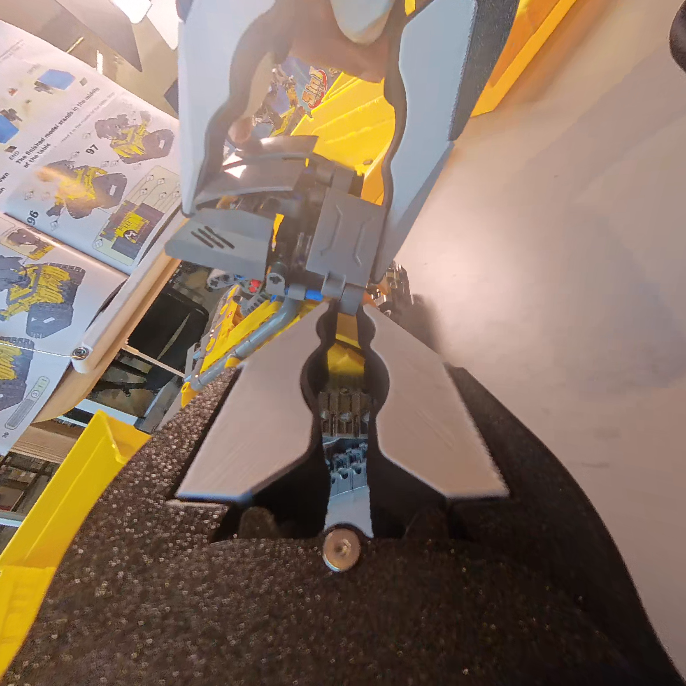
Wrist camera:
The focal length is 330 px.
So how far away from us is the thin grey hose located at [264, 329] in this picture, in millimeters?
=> about 156 mm
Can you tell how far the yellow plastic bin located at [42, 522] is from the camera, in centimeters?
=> about 45 cm
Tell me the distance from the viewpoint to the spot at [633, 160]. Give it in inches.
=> about 8 in
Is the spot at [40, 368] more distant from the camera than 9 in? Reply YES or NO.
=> YES
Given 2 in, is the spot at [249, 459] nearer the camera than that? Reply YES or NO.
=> NO
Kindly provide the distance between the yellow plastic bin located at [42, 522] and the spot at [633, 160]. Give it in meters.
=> about 0.72 m
